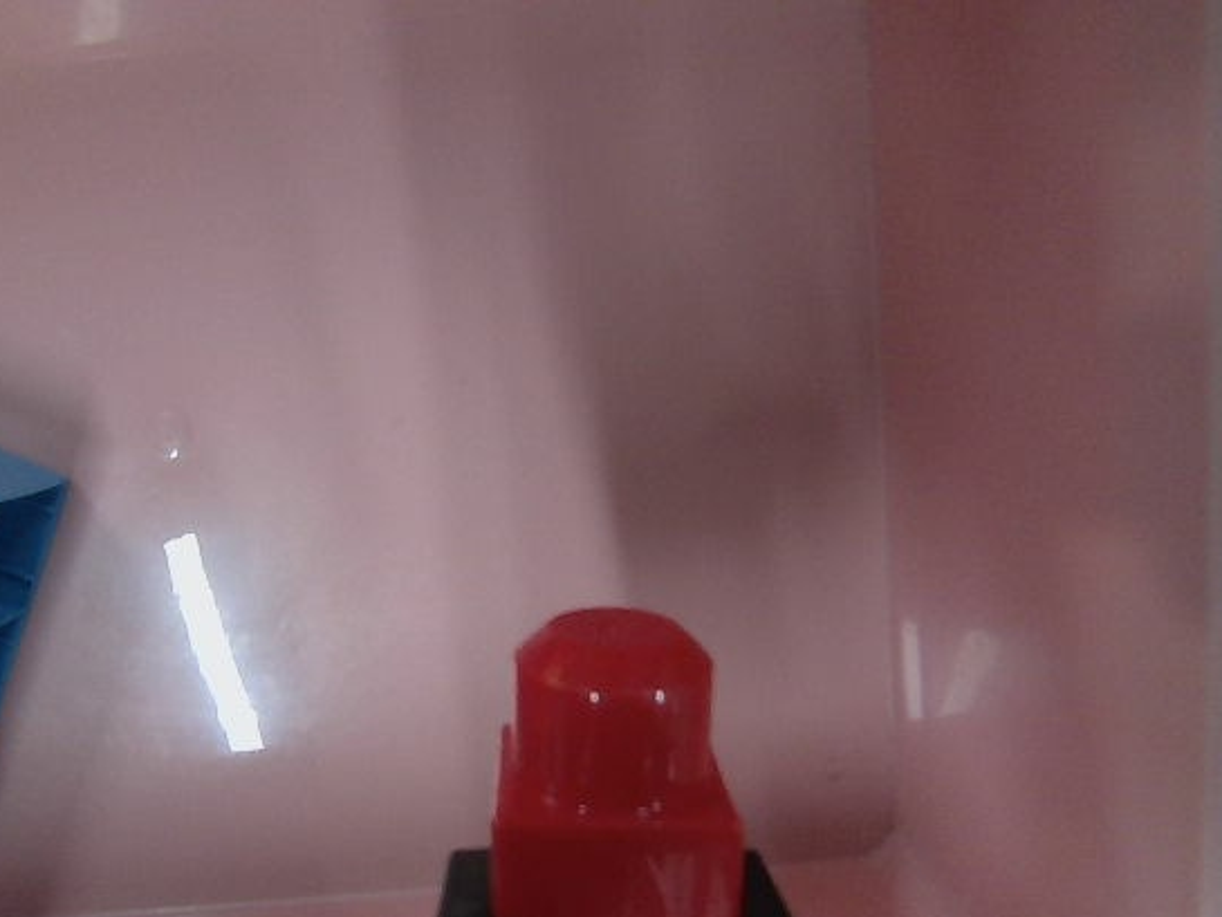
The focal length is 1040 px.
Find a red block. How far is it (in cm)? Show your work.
Location: (615, 828)
Opposite edges: (494, 843), (741, 843)
Span in the image = 741 − 494 = 247 px
Actual span ≈ 3.1 cm
Distance = focal length × actual span / span in the image = 1040 × 3.1 / 247 = 13.1 cm
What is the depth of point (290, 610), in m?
0.232
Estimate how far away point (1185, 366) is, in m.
0.130
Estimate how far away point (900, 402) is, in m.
0.215
